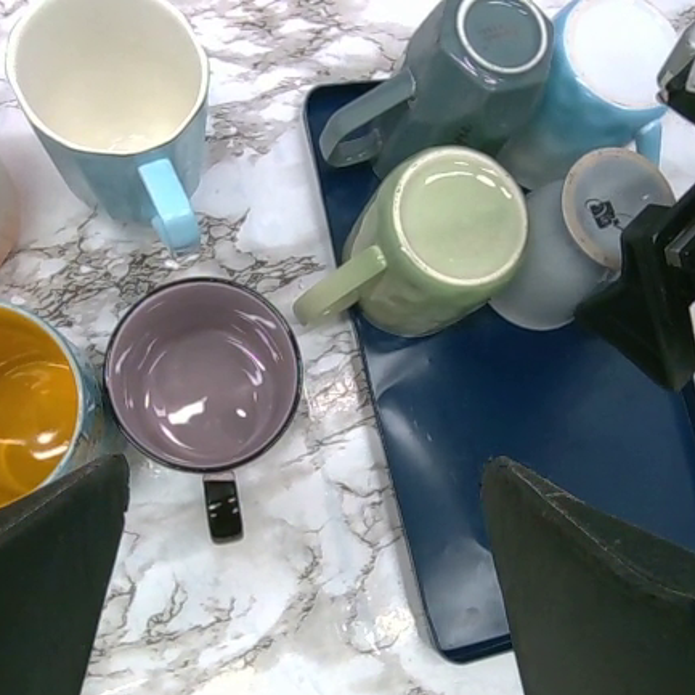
Is a left pan the correct fix for the dark blue tray at <477, 392> being off-centre?
A: no
B: yes
A: no
Put a dot at the midpoint of the dark grey mug at <466, 87> and the light blue mug at <109, 73>: is the light blue mug at <109, 73> to the dot's right or left?
A: right
B: left
B: left
Is the green mug at <434, 247> inside a full-height crop that spans from the image's left edge to the gripper?
A: yes
B: no
B: no
Which direction in the camera image, right or left, would you advise sending the gripper so it ends up nearer the green mug at <434, 247>?
A: left
B: right
B: right
Using top-left origin pixel coordinates, which of the dark grey mug at <466, 87> or the green mug at <434, 247> has the minimum vertical coordinate?
A: the green mug
B: the dark grey mug
B: the dark grey mug
If the gripper must avoid moving toward the dark grey mug at <466, 87>, should it shift right or left in the camera image?
A: left
B: right
A: left
